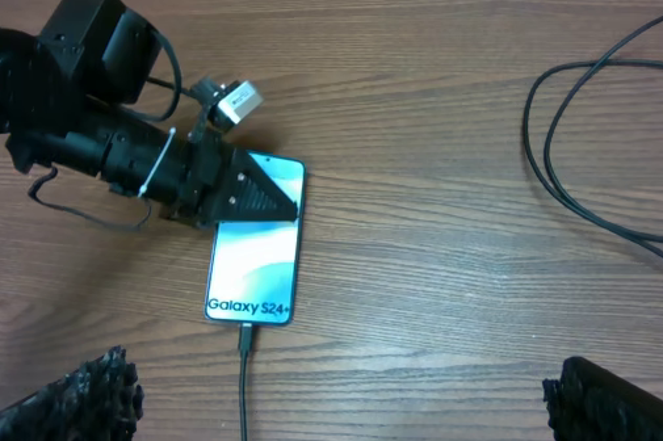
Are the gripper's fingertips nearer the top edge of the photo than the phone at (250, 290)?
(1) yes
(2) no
2
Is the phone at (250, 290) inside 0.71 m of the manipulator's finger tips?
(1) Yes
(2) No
1
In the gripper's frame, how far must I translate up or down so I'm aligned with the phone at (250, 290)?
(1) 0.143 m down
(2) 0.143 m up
1
